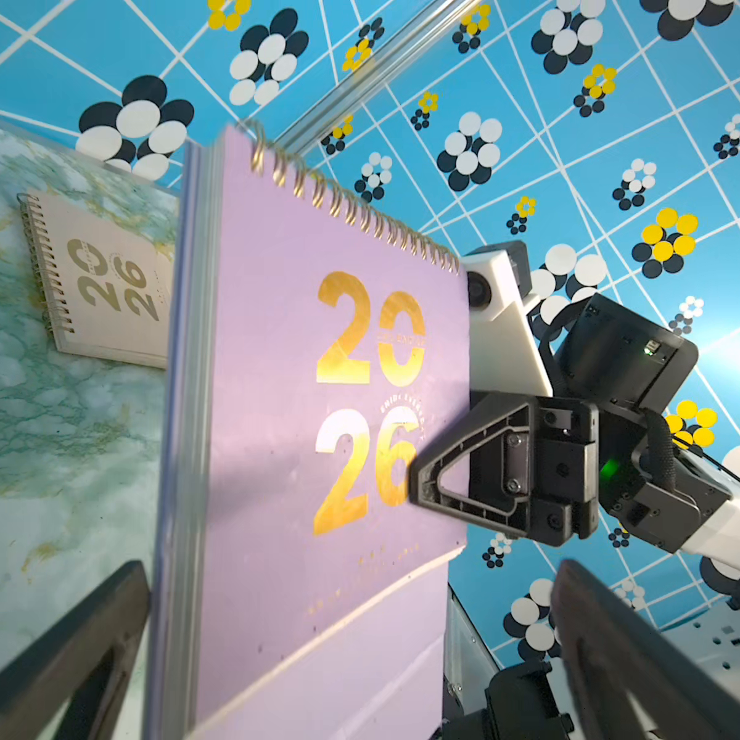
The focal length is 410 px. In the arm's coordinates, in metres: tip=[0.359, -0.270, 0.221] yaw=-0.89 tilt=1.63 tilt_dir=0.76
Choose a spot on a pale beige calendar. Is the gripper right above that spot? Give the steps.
Pale beige calendar: at (108, 288)
Where the gripper would land: (235, 645)
Offset right in the picture ≈ -0.123 m
Offset up in the picture ≈ 0.309 m
Picture right, in the arm's axes = (cos(yaw), sin(yaw)) = (cos(-0.89), sin(-0.89)) = (0.629, -0.777)
Picture up, in the arm's axes = (-sin(yaw), cos(yaw)) = (0.777, 0.629)
Move = offset right * picture right + offset up * picture up = -0.123 * (0.629, -0.777) + 0.309 * (0.777, 0.629) = (0.163, 0.290) m
Target = tip + move = (0.359, -0.270) + (0.163, 0.290) = (0.522, 0.020) m
Length of the move = sqrt(0.163^2 + 0.290^2) = 0.333 m
Lined up (within 0.02 m)? 0.333 >= 0.02, so no
